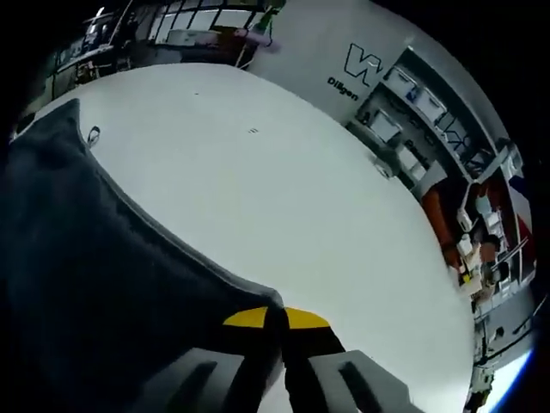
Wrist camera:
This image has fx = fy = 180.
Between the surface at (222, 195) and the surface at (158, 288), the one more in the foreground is the surface at (158, 288).
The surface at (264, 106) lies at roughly 433 mm from the camera.
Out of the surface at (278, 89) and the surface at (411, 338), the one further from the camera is the surface at (278, 89).
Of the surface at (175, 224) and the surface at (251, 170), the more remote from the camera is the surface at (251, 170).
